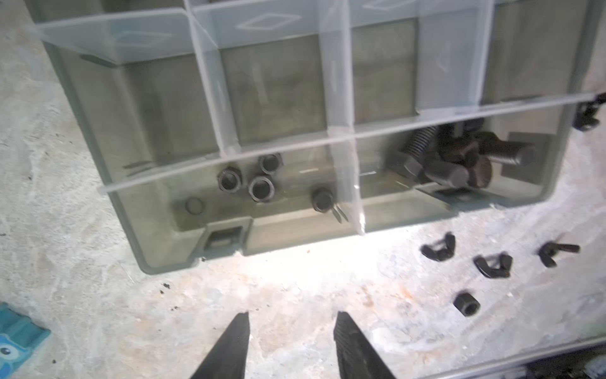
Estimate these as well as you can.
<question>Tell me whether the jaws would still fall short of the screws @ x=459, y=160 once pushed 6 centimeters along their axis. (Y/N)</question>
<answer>Y</answer>
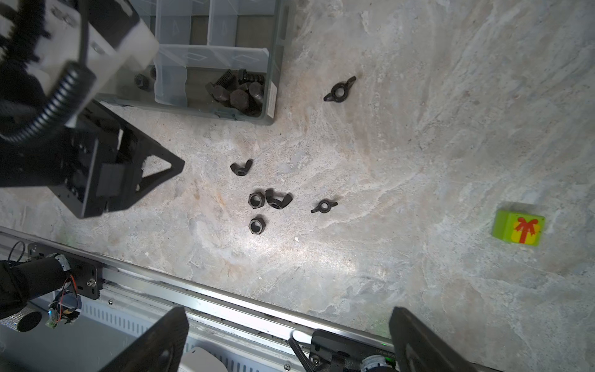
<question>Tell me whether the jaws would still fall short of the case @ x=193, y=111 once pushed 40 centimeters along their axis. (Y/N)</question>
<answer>N</answer>
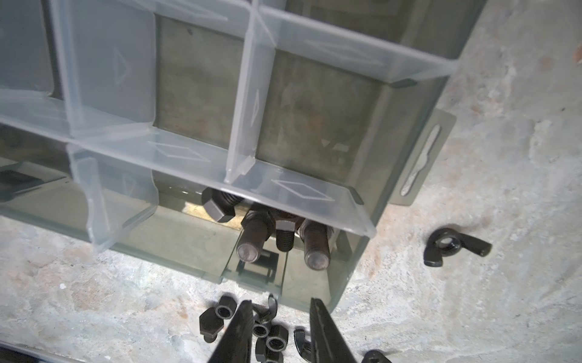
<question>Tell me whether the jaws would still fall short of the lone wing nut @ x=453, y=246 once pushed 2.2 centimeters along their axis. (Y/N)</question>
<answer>Y</answer>
